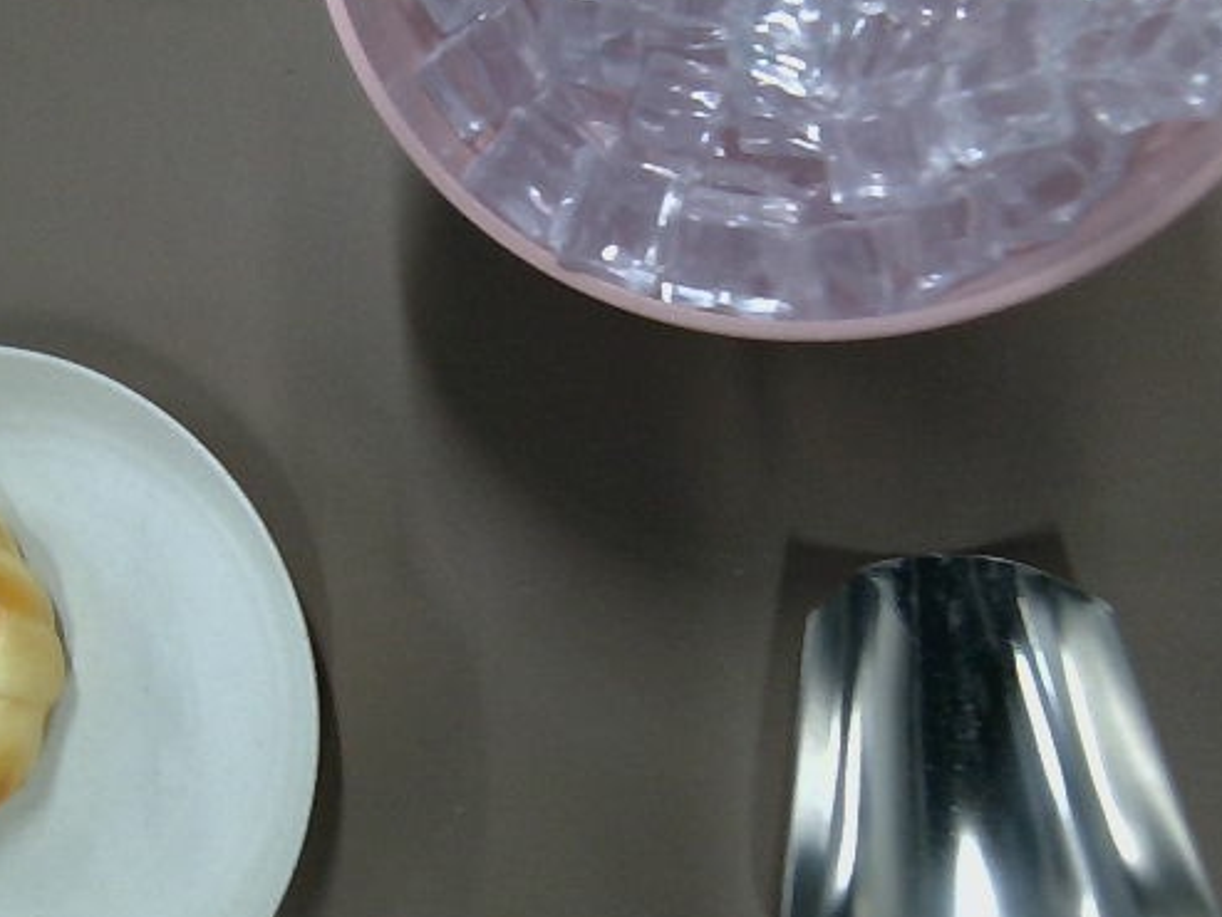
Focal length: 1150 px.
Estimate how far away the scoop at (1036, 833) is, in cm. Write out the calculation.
Real size ≈ 9.2 cm
Opposite edges: (789, 833), (1188, 833)
Apparent size = 1188 - 789 = 399 px
Depth = focal length * real size / apparent size = 1150 * 9.2 / 399 = 26.5 cm
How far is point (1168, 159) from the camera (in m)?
0.209
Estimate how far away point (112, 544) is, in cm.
33.0
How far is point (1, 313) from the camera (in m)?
0.339
